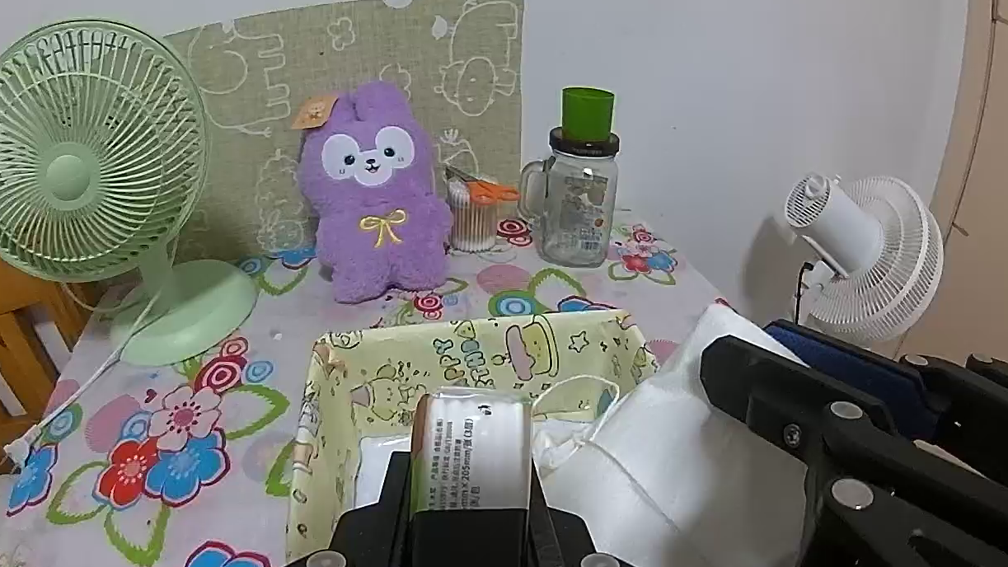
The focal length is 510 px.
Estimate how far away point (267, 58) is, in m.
0.446
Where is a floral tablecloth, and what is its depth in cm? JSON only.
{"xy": [162, 461], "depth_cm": 33.4}
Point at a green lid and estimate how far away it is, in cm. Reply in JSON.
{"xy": [588, 116], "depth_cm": 43.9}
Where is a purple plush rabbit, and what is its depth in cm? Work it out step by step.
Pixel: (377, 206)
Edges: (312, 207), (433, 177)
Size in the image = √((433 - 312)² + (207 - 177)²) = 125 px
Actual size ≈ 12.1 cm
Depth = focal length · actual size / size in the image = 510 · 12.1 / 125 = 49.4 cm
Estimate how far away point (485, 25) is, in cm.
47.9
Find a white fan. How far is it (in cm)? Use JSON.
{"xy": [863, 255], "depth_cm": 55.9}
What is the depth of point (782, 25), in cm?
52.4
